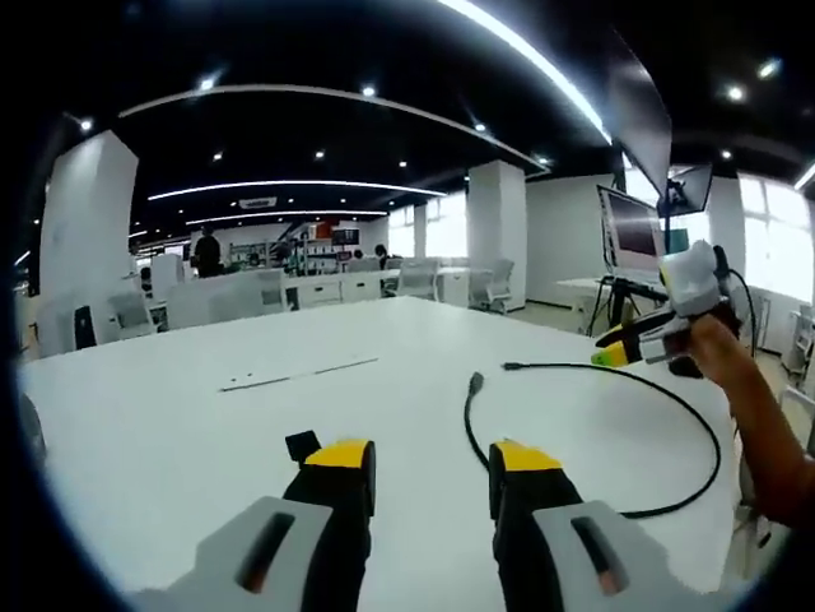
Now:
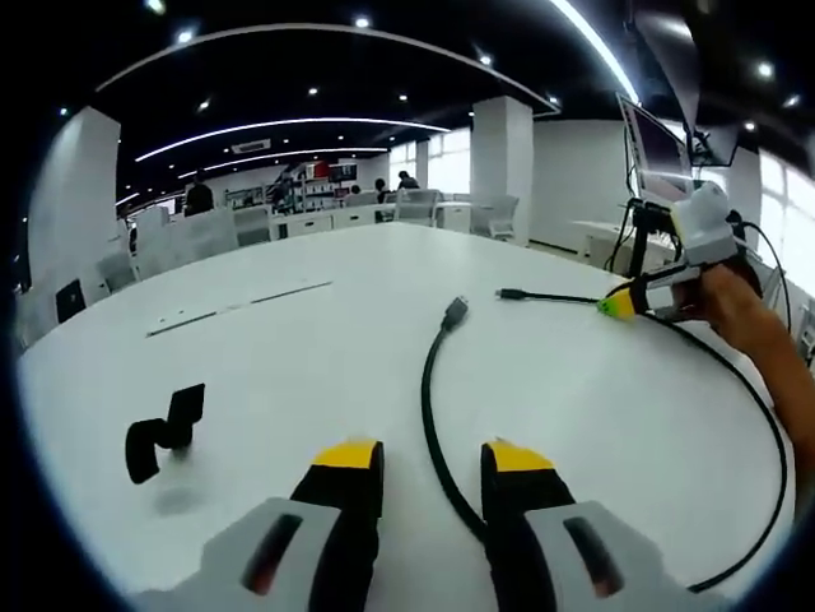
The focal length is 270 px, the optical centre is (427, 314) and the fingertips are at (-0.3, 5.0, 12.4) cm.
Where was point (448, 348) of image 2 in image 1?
[475, 405]
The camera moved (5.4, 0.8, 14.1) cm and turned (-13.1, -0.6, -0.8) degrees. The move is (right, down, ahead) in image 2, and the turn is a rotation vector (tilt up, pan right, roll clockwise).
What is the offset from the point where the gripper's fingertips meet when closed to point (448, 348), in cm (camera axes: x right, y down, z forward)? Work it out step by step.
Same point in image 1: (475, 405)
Lens distortion: too large to triangulate
Depth by eye ≈ 20.5 cm
Right of the camera = (x - centre x) * depth / focal length = (448 - 427) * 20.5 / 270 = 1.6 cm
Down from the camera = (y - centre y) * depth / focal length = (348 - 314) * 20.5 / 270 = 2.6 cm
Offset = (right, down, depth) - fingertips = (1.6, 2.6, 20.5) - (-0.3, 5.0, 12.4) = (1.9, -2.4, 8.1) cm
Would closing now pinch that exact spot? no
